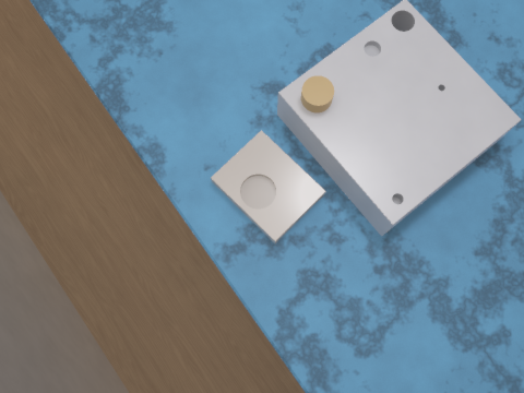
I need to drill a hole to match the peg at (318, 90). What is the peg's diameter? 2.7 cm
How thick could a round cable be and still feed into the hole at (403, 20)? 2.1 cm
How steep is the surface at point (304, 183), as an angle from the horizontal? 0°
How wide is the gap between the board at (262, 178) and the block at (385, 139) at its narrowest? 1.5 cm
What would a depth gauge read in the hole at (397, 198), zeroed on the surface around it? 1.2 cm
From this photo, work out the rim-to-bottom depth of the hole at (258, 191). 0.5 cm
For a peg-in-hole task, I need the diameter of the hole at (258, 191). 3.1 cm
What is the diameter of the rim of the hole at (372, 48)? 1.5 cm
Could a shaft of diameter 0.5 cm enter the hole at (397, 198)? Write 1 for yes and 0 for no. 1
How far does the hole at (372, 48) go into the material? 0.7 cm
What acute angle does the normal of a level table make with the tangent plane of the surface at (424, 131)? 90°
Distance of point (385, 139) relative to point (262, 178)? 11.3 cm
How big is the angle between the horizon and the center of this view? 76°
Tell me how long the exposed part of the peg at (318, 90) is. 1.5 cm
